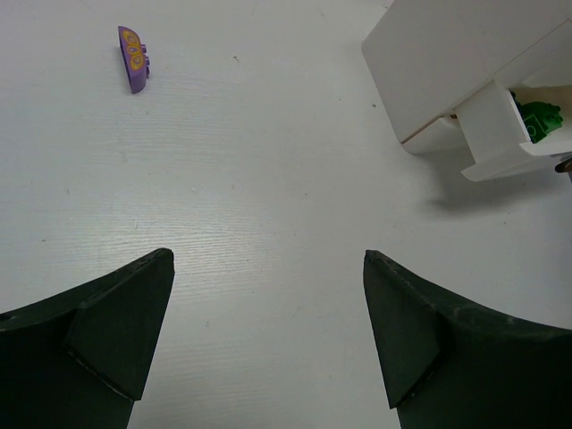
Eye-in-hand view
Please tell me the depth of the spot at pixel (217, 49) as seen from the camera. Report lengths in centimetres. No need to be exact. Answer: 45 cm
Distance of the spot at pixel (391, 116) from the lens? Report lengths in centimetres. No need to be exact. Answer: 51 cm
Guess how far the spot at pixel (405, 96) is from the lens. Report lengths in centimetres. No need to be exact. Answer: 47 cm
